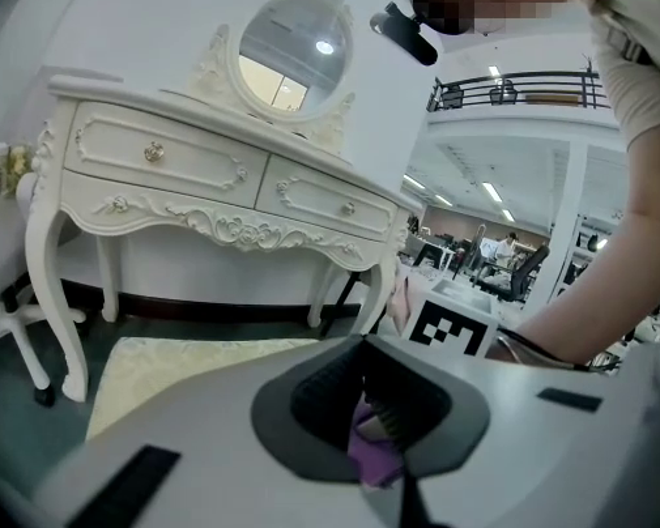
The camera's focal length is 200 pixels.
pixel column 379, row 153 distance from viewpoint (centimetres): 87.4
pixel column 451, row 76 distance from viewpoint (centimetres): 265.1
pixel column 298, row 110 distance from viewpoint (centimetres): 63.8
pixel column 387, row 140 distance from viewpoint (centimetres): 86.4
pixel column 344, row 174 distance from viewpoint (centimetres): 40.9
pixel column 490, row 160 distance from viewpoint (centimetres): 254.4
